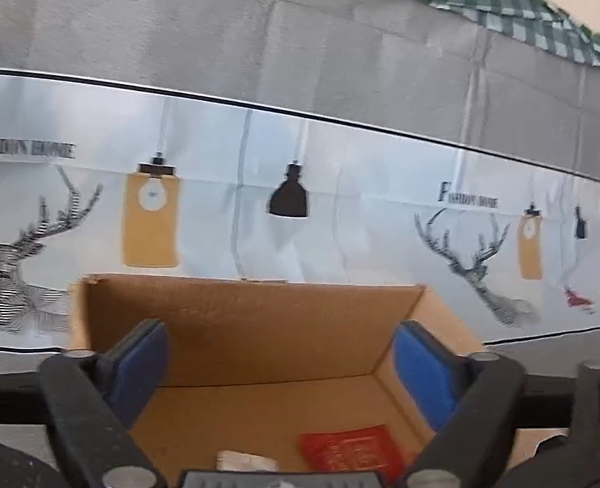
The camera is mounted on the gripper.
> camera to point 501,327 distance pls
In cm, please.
65.5 cm
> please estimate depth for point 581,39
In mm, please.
799 mm
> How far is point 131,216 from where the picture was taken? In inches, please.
21.0 in
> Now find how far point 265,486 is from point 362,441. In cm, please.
33.9 cm
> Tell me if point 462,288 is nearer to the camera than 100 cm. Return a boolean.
true
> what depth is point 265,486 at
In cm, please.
6.3 cm
